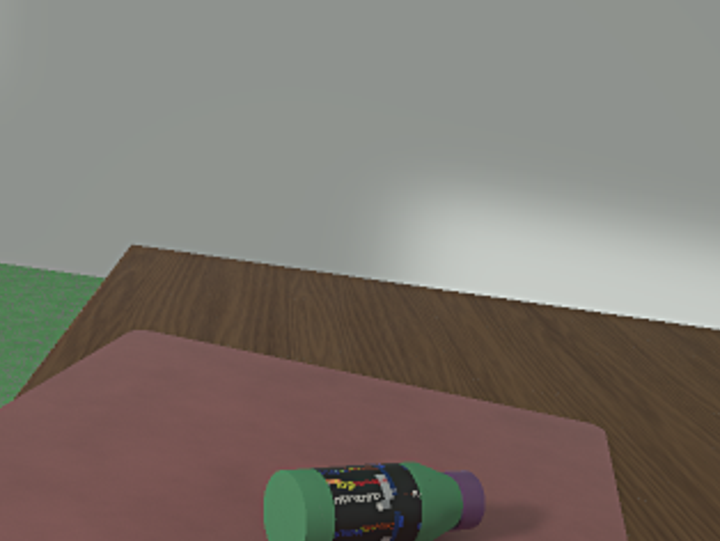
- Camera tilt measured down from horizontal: 11 degrees
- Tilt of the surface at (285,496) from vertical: 0 degrees
